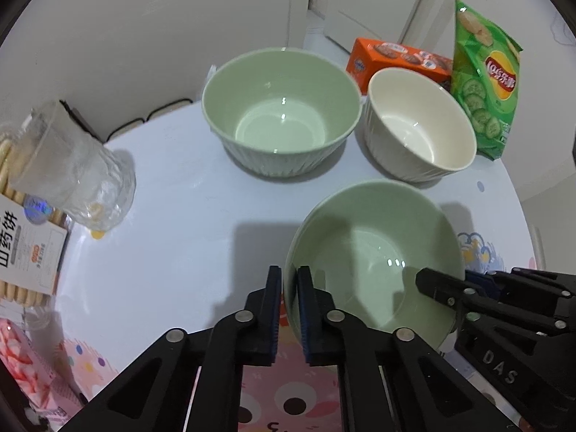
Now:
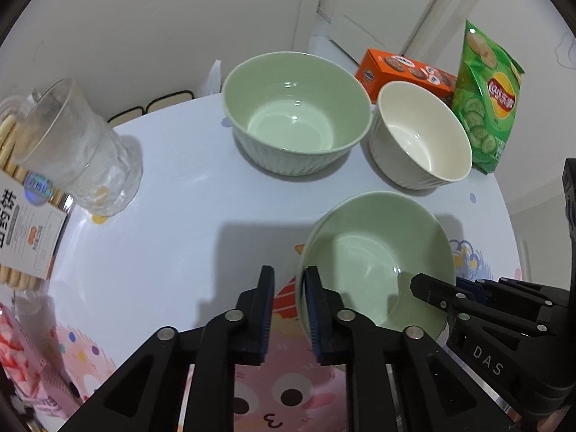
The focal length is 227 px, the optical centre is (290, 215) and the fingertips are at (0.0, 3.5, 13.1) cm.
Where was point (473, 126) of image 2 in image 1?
[475, 110]
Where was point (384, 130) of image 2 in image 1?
[377, 121]
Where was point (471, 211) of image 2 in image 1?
[479, 201]
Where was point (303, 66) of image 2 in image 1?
[288, 63]
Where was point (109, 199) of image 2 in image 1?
[104, 214]
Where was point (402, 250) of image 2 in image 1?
[405, 243]
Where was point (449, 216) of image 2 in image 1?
[456, 204]
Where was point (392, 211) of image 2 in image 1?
[390, 201]
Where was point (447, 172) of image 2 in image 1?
[451, 161]
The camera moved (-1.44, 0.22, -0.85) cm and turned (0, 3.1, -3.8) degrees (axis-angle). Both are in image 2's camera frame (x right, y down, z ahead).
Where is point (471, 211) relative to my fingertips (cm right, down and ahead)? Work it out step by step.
Match in image 1: (479, 201)
Lens distortion: too large to triangulate
Estimated depth ≈ 21.2 cm
Right of the camera ≈ 22.2 cm
Down from the camera ≈ -0.4 cm
From the fingertips = (right, down, depth) − fingertips = (22.2, -0.4, 21.2) − (0.0, 3.5, 13.1) = (22.2, -3.9, 8.1) cm
Between the fingers? no
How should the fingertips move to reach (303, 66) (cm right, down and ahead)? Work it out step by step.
Match in image 1: (288, 63)
Lens distortion: too large to triangulate
Estimated depth ≈ 17.3 cm
Right of the camera ≈ 1.2 cm
Down from the camera ≈ -13.4 cm
From the fingertips = (right, down, depth) − fingertips = (1.2, -13.4, 17.3) − (0.0, 3.5, 13.1) = (1.2, -16.9, 4.2) cm
Between the fingers? no
